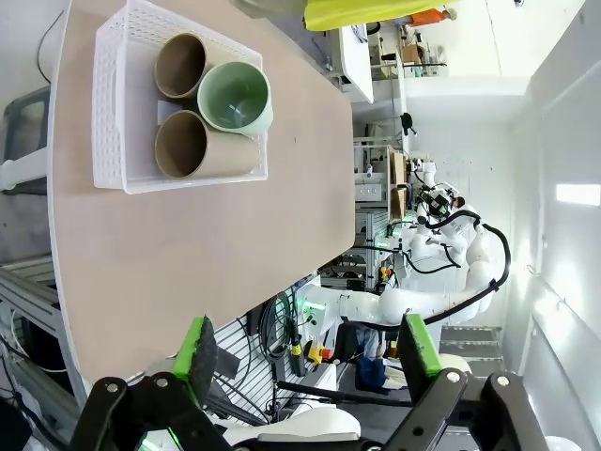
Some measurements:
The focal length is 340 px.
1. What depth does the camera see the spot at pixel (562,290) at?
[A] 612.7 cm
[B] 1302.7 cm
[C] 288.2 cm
C
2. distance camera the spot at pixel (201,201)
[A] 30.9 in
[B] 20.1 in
B
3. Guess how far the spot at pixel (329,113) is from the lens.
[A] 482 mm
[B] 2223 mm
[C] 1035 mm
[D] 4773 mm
C
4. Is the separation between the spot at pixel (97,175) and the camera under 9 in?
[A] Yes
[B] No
B
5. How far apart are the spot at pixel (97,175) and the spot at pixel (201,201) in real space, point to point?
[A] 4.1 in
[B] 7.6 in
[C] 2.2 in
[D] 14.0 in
B
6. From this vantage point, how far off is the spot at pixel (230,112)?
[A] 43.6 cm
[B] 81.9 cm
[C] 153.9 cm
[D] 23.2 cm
A
